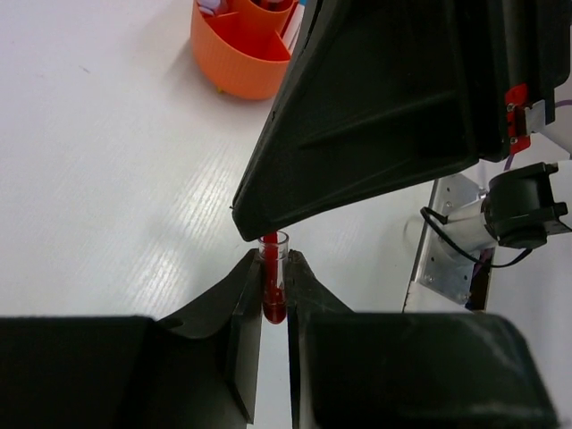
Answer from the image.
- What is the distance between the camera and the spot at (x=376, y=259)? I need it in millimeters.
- 466 mm
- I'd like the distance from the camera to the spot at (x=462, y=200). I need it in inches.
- 21.3 in
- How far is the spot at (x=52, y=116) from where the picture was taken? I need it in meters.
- 0.376 m
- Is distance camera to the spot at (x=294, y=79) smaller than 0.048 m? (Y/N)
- N
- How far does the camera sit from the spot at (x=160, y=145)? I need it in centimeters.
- 40.8 cm
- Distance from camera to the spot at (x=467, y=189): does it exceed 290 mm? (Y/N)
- Y
